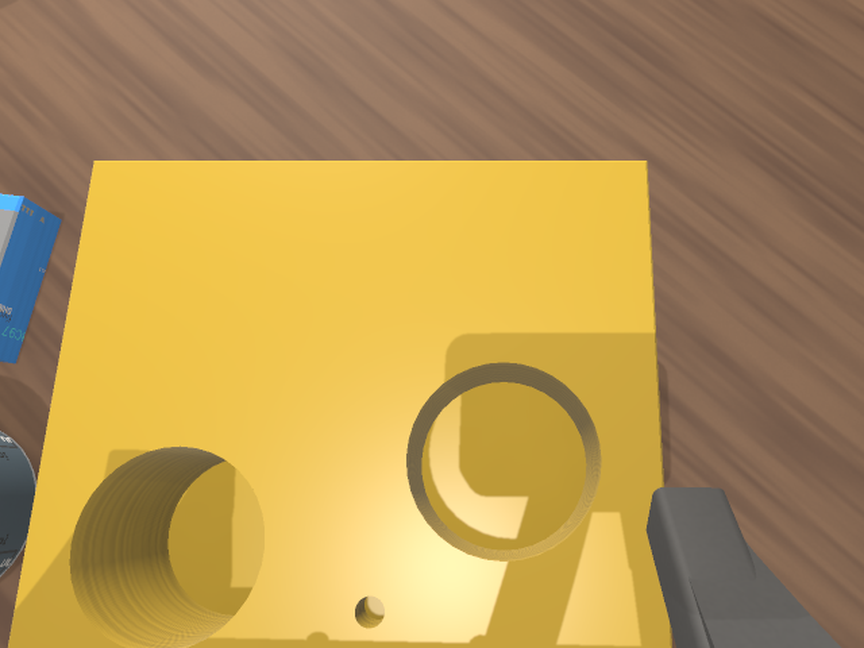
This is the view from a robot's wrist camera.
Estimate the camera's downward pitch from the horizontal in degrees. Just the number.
74

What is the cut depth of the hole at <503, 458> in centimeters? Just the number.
3.0

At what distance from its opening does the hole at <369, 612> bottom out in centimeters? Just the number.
1.1

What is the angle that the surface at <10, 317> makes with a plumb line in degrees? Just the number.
0

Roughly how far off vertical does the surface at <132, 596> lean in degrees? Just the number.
0

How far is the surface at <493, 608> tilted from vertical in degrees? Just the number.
90

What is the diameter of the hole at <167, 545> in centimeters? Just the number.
4.5

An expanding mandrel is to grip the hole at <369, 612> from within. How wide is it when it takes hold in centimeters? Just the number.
0.7

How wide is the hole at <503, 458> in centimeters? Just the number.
4.6

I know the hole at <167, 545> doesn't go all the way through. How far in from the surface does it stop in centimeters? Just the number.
4.6

